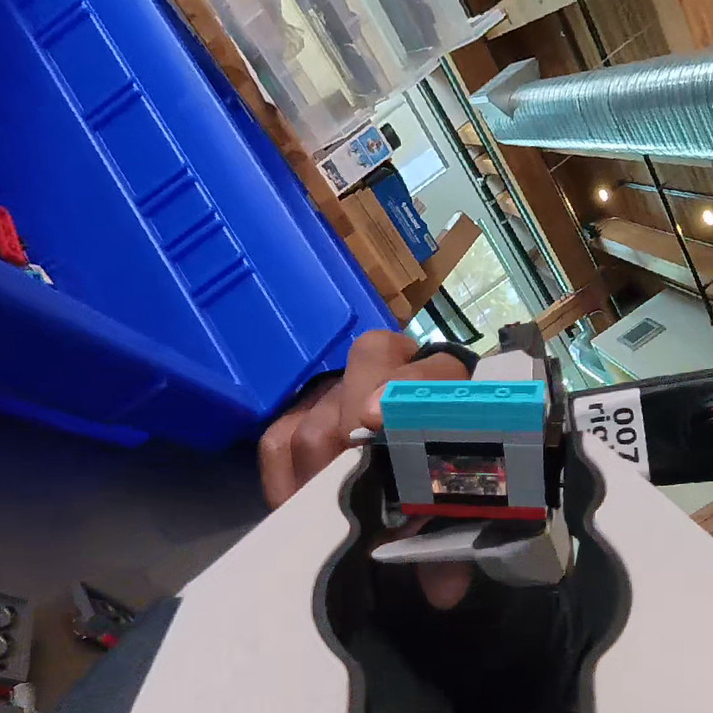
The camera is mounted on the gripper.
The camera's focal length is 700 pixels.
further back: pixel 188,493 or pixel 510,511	pixel 188,493
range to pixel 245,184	12.3in
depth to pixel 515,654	16.8in
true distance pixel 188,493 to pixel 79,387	4.4in
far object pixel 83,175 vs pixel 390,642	pixel 390,642
